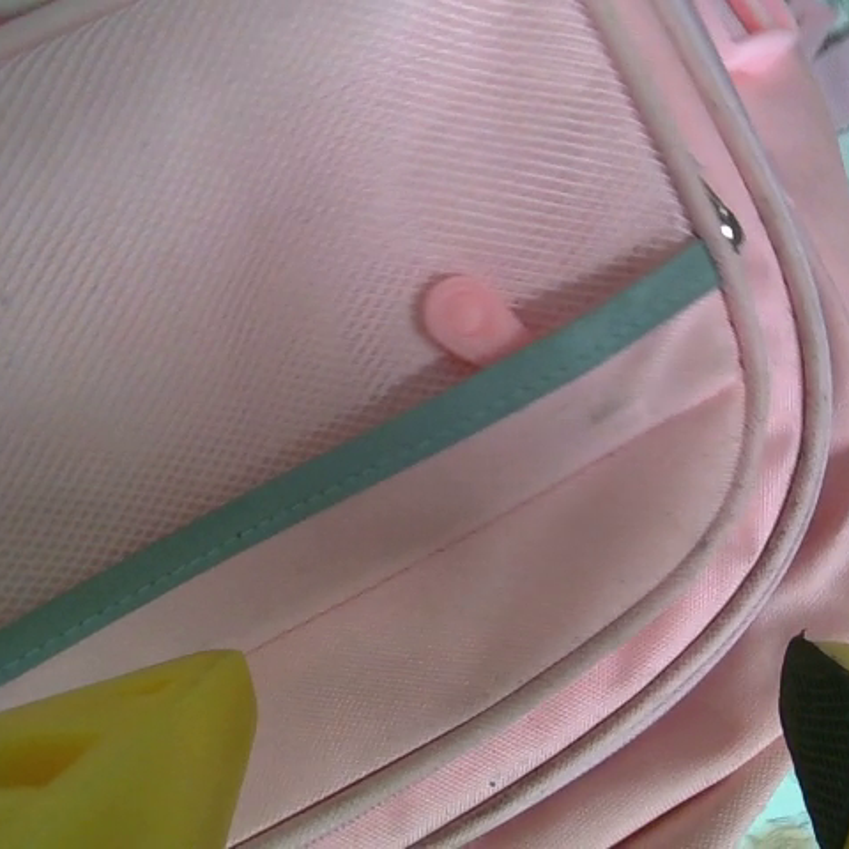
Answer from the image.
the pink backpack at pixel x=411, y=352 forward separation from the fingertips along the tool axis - 49mm
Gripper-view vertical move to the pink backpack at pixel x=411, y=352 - up
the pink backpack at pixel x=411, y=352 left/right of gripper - left
